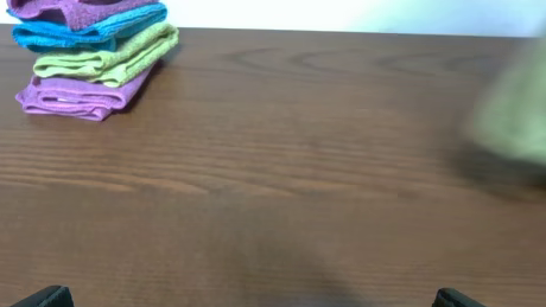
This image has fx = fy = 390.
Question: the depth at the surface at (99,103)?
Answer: 392mm

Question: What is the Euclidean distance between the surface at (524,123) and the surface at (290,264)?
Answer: 201mm

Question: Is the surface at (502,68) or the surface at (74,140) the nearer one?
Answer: The surface at (74,140)

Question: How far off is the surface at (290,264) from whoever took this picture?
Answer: 274mm

